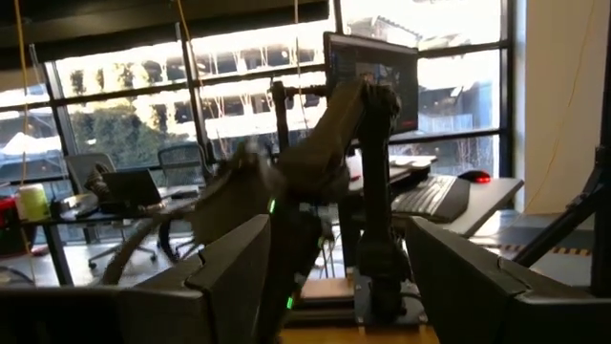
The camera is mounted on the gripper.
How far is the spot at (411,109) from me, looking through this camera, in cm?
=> Approximately 131.5 centimetres.
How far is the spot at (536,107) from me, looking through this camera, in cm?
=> Approximately 267.3 centimetres.
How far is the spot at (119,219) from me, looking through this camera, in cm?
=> Approximately 185.3 centimetres.
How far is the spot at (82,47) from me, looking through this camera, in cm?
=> Approximately 317.1 centimetres.
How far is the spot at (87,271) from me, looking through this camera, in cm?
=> Approximately 289.1 centimetres.
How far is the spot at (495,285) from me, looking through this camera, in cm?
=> Approximately 6.2 centimetres.
